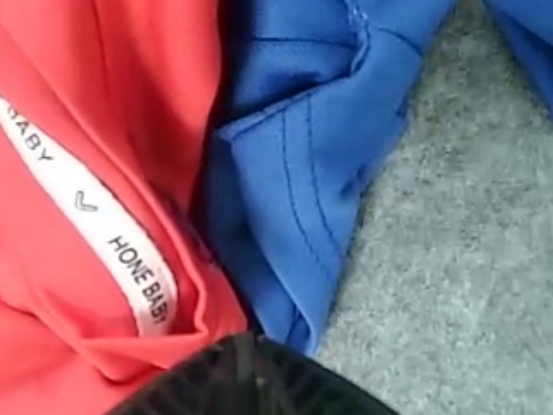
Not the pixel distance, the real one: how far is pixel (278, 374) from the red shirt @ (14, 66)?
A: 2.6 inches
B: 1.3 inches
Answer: A
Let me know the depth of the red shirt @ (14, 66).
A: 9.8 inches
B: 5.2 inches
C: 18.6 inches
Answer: B
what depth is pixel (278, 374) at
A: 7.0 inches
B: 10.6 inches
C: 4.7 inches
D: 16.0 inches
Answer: C
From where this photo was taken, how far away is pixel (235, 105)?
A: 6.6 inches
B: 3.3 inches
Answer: A
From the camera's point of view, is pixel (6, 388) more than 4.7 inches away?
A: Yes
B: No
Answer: A
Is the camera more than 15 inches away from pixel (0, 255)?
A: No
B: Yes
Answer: A
